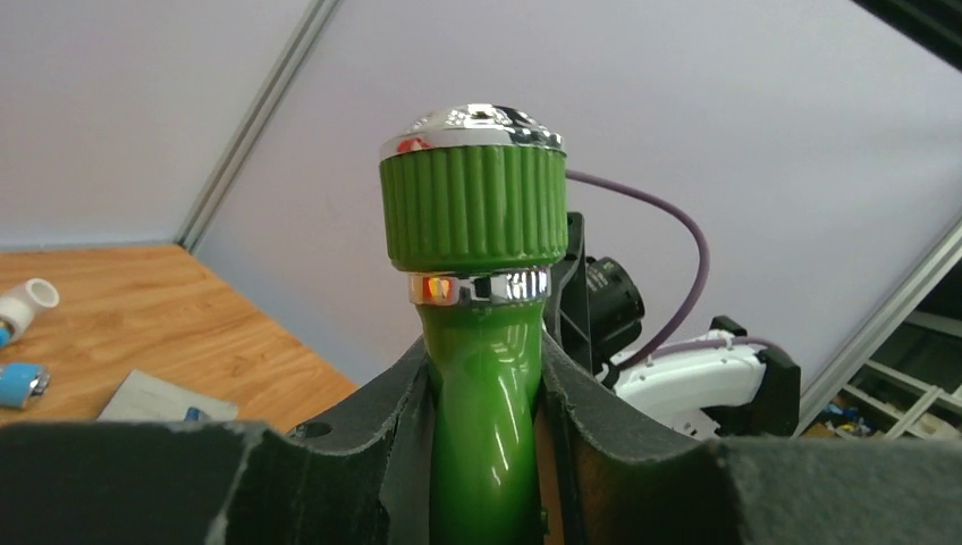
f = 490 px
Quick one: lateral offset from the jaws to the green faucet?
It comes to 0.2cm to the left.
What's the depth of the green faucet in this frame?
About 9.7cm.
